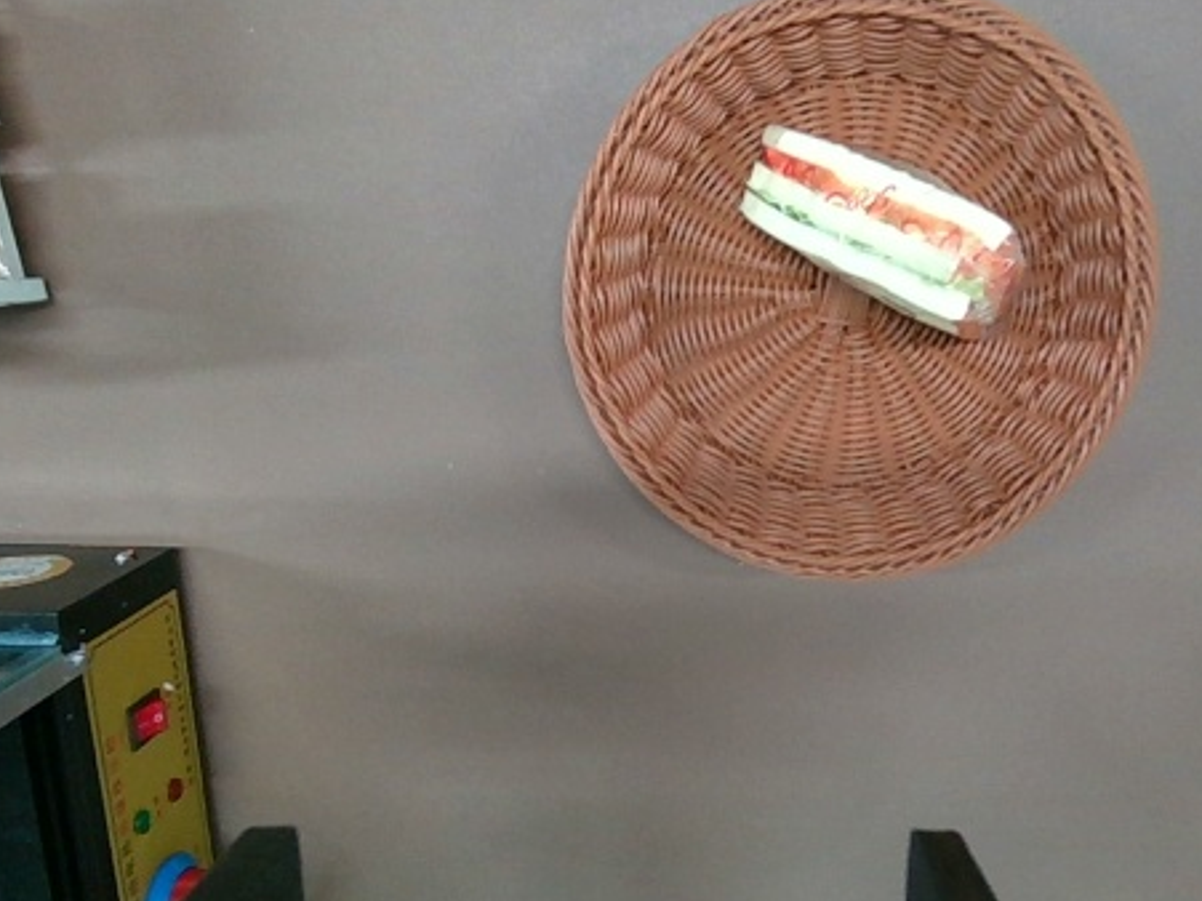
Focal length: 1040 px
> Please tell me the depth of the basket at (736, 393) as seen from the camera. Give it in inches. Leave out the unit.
22.6
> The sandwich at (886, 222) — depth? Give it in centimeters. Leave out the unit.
46.4
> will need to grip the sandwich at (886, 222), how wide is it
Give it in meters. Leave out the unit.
0.052
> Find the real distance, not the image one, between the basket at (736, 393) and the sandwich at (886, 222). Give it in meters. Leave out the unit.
0.141
